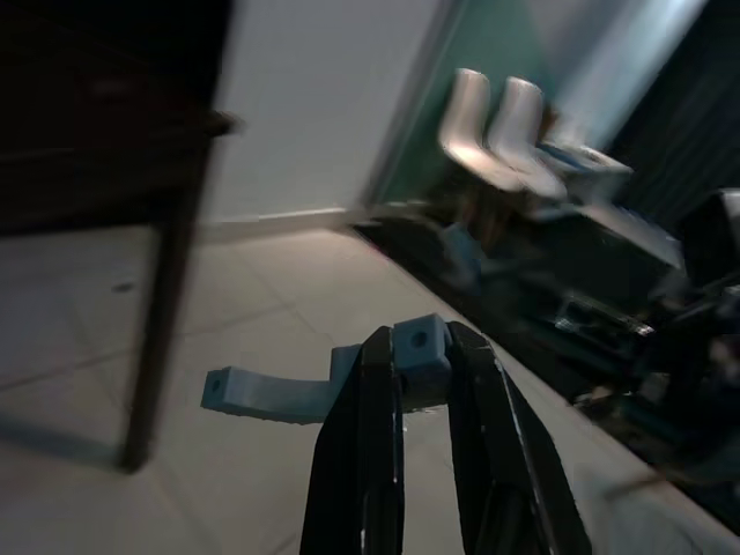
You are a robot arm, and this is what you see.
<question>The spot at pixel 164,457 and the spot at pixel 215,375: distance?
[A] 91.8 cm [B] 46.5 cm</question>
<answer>A</answer>
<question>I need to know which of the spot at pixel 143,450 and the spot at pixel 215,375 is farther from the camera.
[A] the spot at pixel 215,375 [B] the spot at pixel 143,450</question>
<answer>B</answer>
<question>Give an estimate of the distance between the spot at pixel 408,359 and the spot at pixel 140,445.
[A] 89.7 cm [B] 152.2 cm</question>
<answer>A</answer>
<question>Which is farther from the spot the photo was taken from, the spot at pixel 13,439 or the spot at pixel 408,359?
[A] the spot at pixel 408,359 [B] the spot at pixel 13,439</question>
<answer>B</answer>
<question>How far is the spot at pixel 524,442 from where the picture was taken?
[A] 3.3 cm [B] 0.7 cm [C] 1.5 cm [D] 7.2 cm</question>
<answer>D</answer>
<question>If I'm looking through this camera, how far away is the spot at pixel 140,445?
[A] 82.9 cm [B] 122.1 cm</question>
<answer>A</answer>
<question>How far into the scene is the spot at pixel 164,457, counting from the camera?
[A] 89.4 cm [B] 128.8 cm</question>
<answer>A</answer>
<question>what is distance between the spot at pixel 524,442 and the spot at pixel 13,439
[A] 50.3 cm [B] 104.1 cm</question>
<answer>B</answer>
